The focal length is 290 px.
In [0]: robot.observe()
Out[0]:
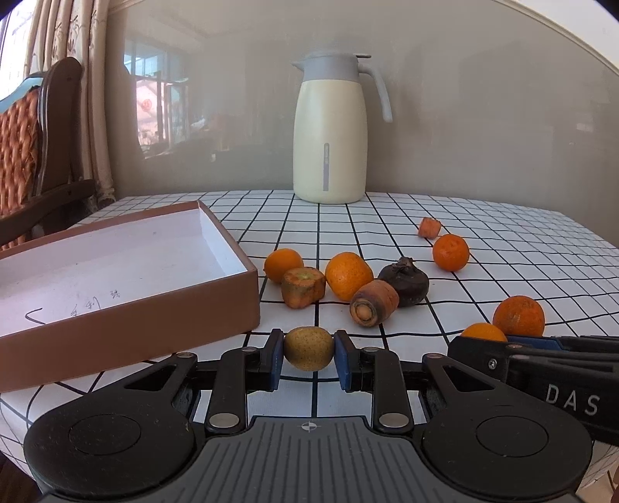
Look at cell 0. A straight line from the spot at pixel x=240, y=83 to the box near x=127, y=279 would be 47.6 centimeters long.
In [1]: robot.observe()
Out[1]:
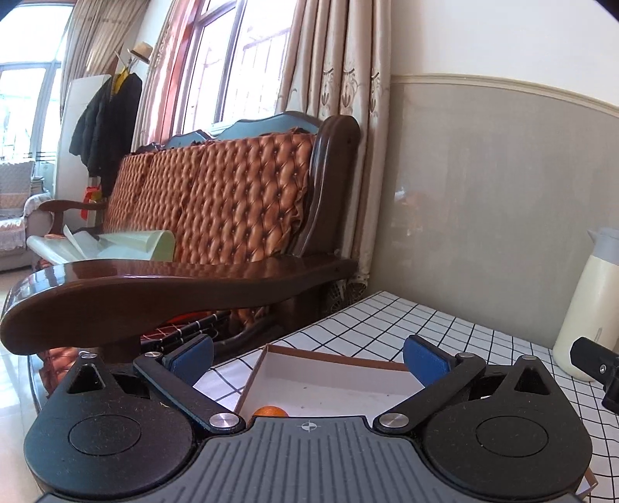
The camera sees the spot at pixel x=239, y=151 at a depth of 73.5 centimeters.
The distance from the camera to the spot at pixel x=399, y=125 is 62.8 centimeters.
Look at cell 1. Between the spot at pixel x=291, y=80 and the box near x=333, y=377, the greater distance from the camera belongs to the spot at pixel x=291, y=80.
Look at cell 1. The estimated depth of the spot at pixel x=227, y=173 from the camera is 75.2 centimeters.
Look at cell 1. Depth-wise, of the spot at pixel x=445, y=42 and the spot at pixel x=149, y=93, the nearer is the spot at pixel x=445, y=42.
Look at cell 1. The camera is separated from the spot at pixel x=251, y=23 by 109.2 centimeters.
